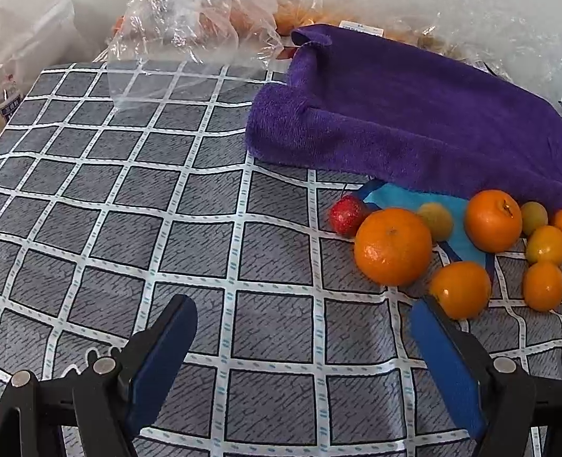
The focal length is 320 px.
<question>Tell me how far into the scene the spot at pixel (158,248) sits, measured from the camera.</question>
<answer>16.6 cm</answer>
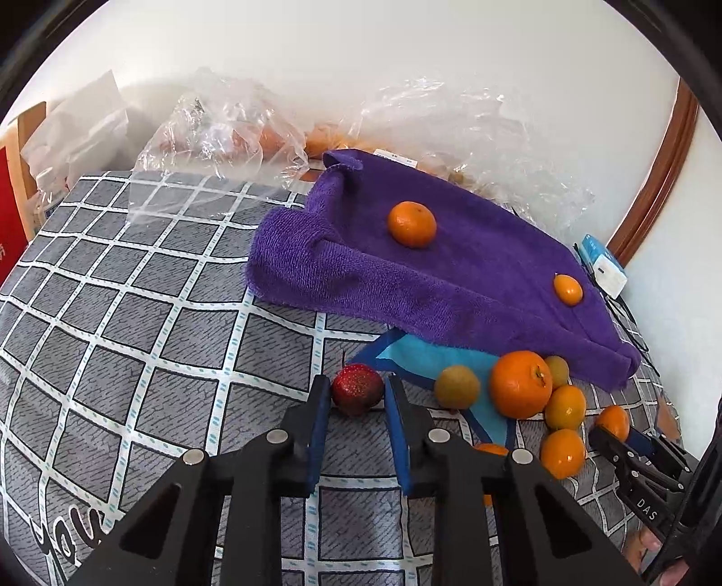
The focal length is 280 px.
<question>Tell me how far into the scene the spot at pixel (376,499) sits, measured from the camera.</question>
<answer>9.8 cm</answer>
